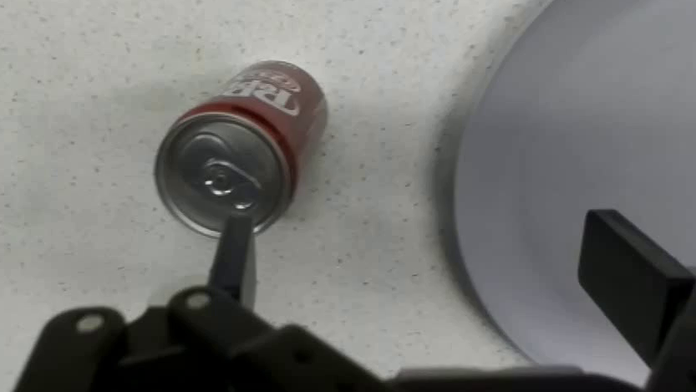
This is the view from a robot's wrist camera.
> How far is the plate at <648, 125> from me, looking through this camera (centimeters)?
31cm
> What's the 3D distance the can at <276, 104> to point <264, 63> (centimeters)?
7cm
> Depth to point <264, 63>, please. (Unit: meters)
0.31m
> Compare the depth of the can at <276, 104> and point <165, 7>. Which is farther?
point <165, 7>
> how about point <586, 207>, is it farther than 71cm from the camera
no
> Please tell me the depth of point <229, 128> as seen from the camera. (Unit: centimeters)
22cm
